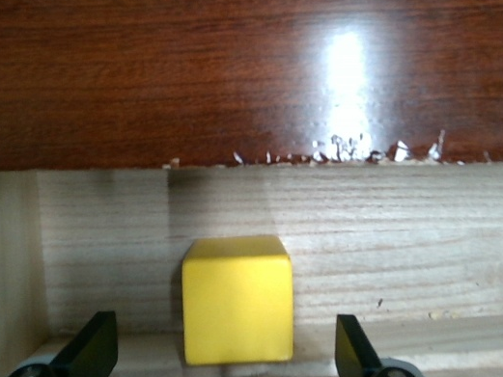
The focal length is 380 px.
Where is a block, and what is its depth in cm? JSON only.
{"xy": [237, 299], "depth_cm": 16.8}
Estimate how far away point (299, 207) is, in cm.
21.5
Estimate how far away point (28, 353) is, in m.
0.19
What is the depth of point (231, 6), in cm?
12.3
